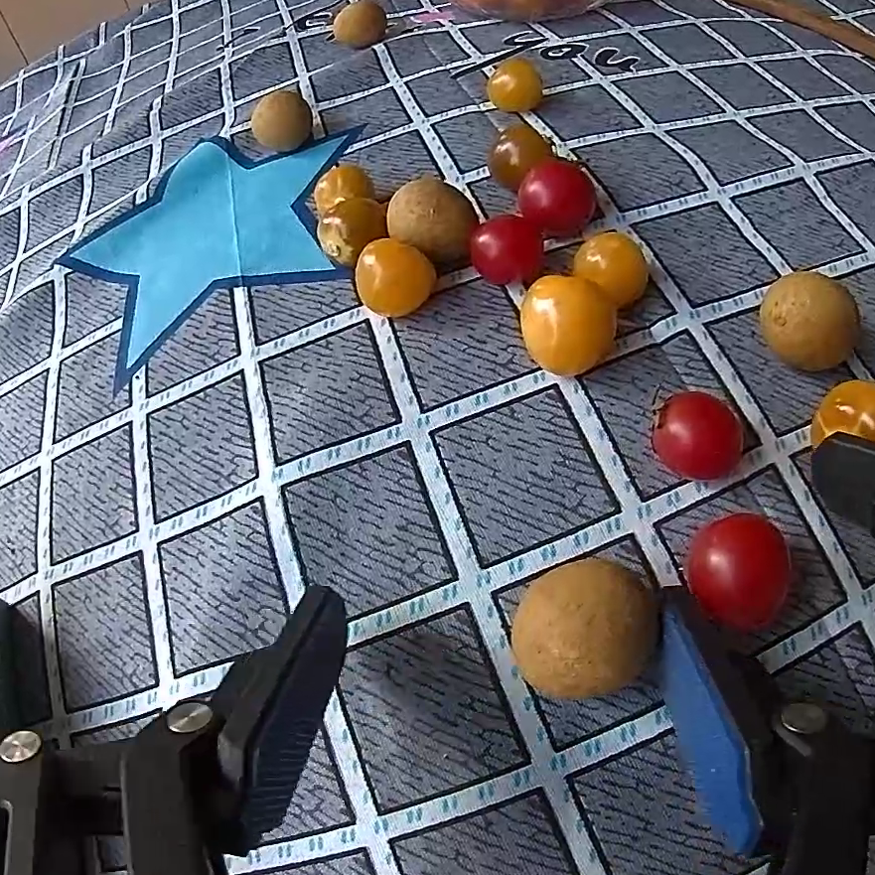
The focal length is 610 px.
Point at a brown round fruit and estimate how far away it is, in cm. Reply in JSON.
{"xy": [584, 630], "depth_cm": 10.4}
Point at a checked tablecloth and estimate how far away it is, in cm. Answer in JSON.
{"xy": [331, 396], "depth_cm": 15.6}
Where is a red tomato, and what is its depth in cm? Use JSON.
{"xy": [738, 570], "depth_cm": 11.0}
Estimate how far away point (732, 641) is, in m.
0.119
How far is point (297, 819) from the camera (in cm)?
10.9
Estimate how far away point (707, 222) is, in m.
0.178
